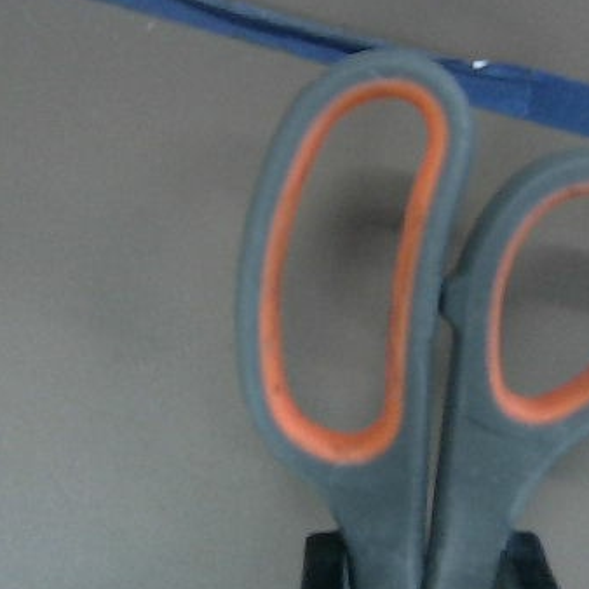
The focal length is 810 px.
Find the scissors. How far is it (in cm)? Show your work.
Location: (420, 582)
Edges: (243, 255), (558, 457)
Size in the image = √((558 - 243)² + (457 - 255)²) = 374 px
Real size ≈ 7.5 cm
Distance from the camera = focal length · real size / size in the image = 810 · 7.5 / 374 = 16.2 cm
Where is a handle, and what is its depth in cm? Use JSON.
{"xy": [502, 434], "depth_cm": 15.5}
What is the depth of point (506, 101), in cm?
16.2
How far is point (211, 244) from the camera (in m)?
0.164
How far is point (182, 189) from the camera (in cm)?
16.2
